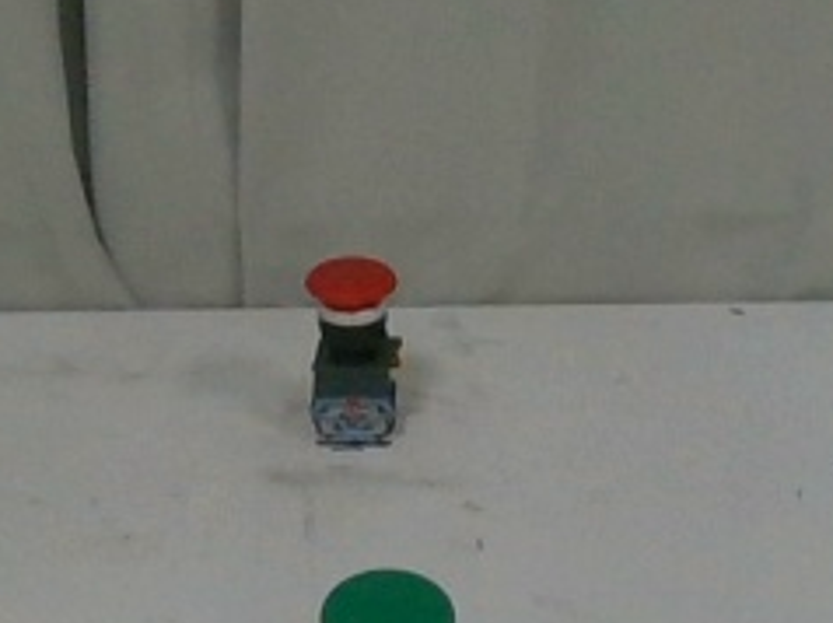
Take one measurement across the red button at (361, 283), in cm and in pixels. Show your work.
Real size ≈ 3.8 cm
Edge pixels: (306, 283), (397, 283)
Apparent size = 397 - 306 = 91 px
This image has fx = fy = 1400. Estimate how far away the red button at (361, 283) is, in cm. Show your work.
Depth = focal length × real size / apparent size = 1400 × 3.8 / 91 = 58.5 cm
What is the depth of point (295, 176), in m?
0.665
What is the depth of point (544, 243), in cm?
68.9
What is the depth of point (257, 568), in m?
0.540
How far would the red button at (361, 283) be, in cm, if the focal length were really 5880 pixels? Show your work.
Depth = focal length × real size / apparent size = 5880 × 3.8 / 91 = 245.5 cm
